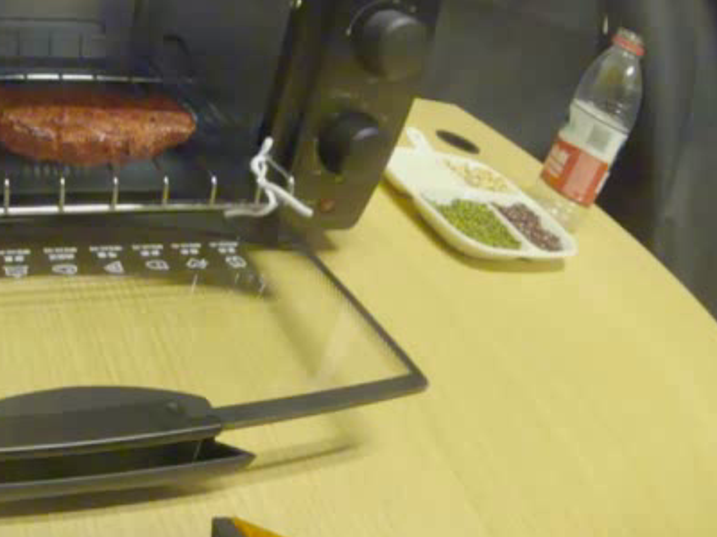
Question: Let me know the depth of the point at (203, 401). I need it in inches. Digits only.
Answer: 7.2

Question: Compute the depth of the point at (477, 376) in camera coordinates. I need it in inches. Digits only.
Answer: 12.8

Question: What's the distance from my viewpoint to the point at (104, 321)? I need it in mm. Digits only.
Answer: 242

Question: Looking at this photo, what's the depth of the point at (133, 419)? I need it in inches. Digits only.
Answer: 6.4

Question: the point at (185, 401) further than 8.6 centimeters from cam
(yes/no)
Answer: Yes

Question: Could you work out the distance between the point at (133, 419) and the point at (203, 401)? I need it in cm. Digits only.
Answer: 2.6

